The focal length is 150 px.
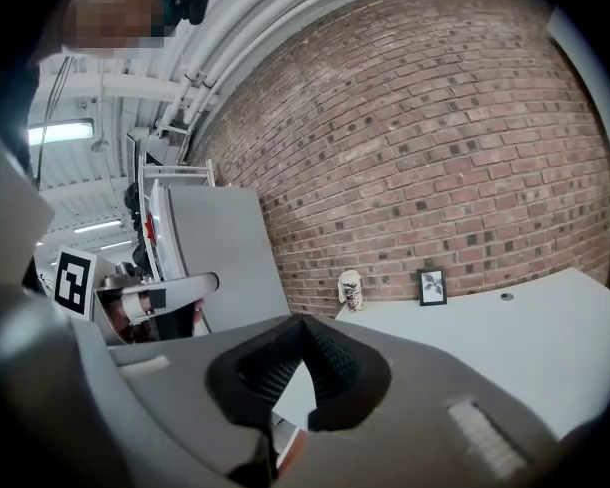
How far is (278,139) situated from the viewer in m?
0.75

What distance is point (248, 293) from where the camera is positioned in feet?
2.30

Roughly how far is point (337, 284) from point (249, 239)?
0.52 meters

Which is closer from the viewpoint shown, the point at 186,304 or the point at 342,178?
the point at 186,304

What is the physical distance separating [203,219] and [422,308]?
0.98 meters

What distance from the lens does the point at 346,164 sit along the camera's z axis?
1.965 feet

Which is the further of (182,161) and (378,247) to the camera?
(182,161)

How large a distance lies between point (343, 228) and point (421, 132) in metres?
0.52

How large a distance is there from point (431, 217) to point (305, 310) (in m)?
0.85

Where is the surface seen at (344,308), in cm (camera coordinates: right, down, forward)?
(19.1, 31.3, 68.7)

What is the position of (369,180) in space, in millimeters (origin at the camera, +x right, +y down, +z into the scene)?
(266, -261, 567)

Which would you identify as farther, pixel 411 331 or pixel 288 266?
pixel 288 266

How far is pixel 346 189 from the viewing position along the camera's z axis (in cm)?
62.9

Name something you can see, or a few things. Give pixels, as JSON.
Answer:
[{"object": "tabletop", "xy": [503, 342]}]

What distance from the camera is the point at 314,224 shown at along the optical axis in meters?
0.76

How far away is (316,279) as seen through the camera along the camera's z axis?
2.727ft

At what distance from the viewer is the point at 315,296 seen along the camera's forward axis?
86.2 cm

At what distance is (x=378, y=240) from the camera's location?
604mm
